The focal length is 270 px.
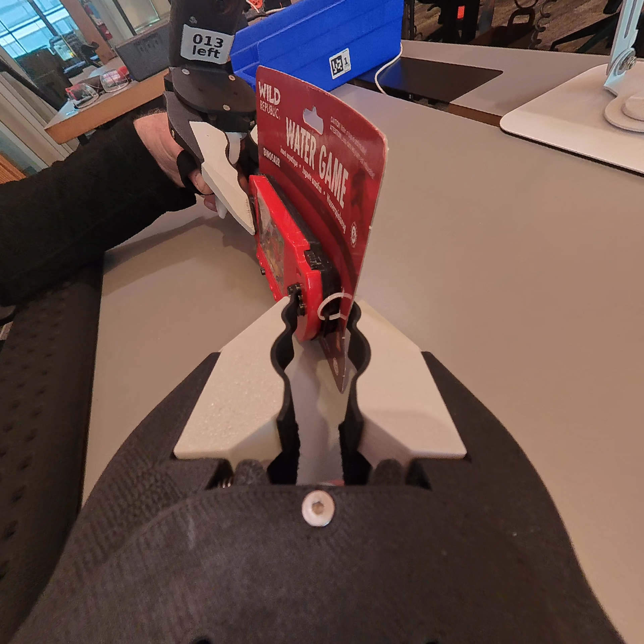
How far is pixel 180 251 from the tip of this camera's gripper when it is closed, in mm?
273

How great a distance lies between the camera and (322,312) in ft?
0.458

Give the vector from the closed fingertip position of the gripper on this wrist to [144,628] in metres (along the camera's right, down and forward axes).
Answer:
(-0.025, 0.057, -0.115)

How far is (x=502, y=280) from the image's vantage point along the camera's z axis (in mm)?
199

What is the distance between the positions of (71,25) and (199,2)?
5884 millimetres

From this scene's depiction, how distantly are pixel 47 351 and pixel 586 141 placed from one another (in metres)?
0.550

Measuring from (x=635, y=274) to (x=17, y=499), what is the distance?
1.438 feet

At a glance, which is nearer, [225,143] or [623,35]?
[225,143]

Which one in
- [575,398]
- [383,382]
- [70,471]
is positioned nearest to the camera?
[383,382]

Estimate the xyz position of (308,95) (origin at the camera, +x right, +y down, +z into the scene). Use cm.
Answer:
(-0.6, -10.6, 12.7)

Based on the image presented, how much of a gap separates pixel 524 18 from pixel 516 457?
307.6 centimetres

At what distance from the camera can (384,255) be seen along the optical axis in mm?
245

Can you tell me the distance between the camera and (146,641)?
0.036 meters

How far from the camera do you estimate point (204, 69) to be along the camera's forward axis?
9.48 inches

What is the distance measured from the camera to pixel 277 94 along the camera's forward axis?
0.515 ft

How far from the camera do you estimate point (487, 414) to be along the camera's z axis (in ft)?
0.236

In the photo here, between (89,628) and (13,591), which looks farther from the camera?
(13,591)

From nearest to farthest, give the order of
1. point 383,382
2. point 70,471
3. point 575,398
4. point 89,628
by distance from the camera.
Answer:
point 89,628, point 383,382, point 575,398, point 70,471

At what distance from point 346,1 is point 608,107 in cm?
42.0

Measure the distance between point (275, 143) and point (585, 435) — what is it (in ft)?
0.809

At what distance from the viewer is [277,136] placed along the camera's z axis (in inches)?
6.86

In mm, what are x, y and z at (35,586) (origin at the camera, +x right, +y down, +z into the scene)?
(-162, 149, 153)

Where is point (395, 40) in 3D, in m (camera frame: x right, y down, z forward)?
(0.136, -0.523, 0.501)

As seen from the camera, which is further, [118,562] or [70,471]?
[70,471]

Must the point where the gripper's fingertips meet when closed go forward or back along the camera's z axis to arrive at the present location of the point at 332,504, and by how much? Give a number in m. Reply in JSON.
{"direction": "back", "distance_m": 0.101}

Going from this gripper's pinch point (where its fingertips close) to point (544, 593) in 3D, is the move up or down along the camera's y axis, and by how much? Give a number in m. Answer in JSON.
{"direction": "down", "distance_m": 0.055}

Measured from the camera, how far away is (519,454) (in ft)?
0.205
